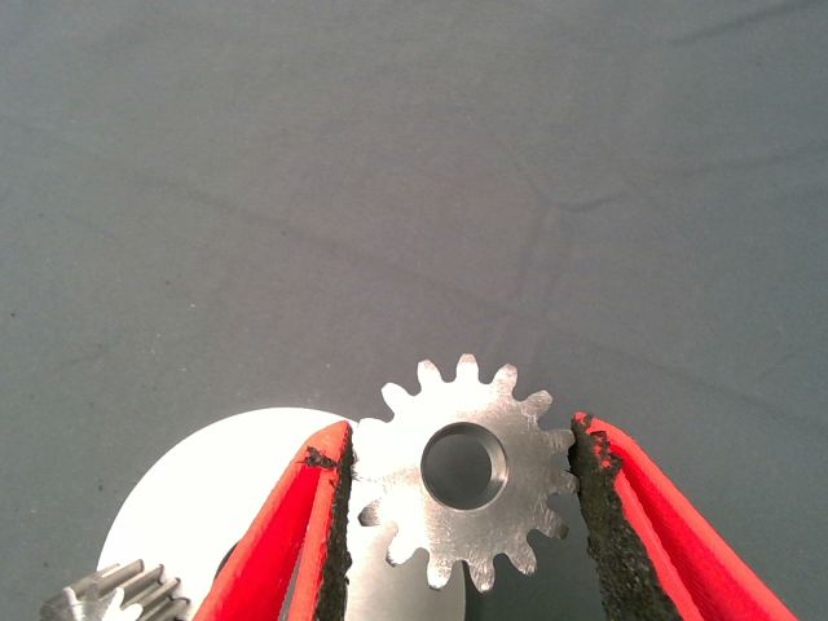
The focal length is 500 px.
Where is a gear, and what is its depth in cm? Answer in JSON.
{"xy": [472, 533], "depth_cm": 8.4}
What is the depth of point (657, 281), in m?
0.212
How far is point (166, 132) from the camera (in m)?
0.222
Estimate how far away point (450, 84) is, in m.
0.226
